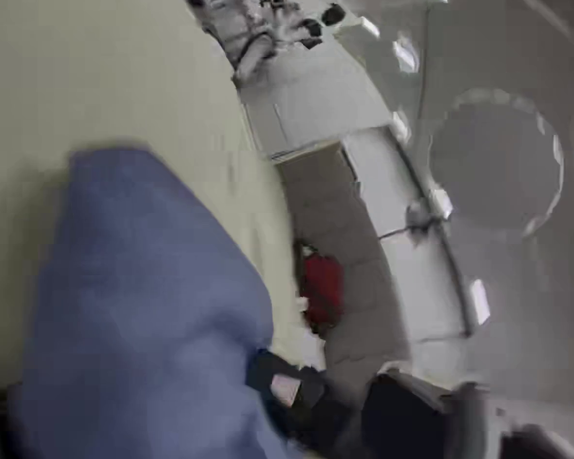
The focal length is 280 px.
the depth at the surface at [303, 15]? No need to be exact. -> about 7 feet
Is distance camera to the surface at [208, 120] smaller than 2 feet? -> yes
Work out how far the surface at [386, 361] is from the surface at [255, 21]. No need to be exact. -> about 12 feet
